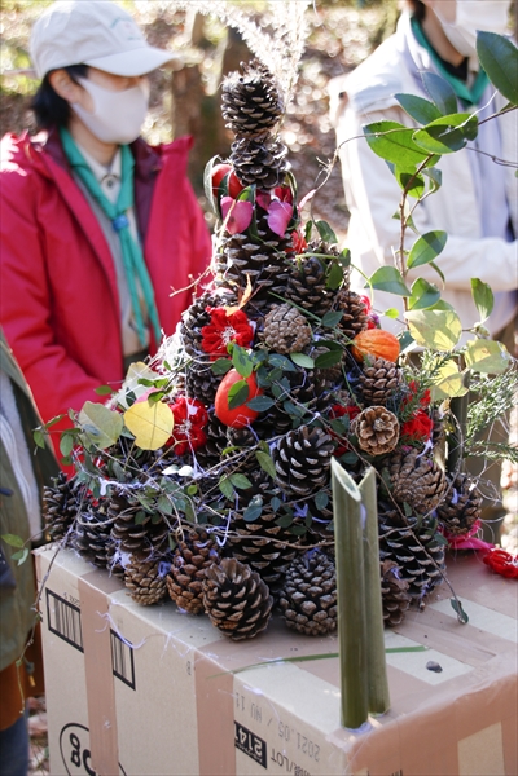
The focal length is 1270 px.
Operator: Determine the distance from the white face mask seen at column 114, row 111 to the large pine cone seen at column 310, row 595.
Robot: Approximately 122.2 cm
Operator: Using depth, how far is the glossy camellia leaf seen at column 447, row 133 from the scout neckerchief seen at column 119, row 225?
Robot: Approximately 119.2 cm
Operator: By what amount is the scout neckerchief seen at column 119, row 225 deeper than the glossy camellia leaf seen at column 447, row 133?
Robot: Approximately 112.8 cm
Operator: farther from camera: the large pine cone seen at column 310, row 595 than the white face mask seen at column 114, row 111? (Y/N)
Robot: N
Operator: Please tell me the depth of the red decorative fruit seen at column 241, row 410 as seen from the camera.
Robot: Approximately 114.2 cm
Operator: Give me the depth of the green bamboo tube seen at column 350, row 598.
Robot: Approximately 94.9 cm
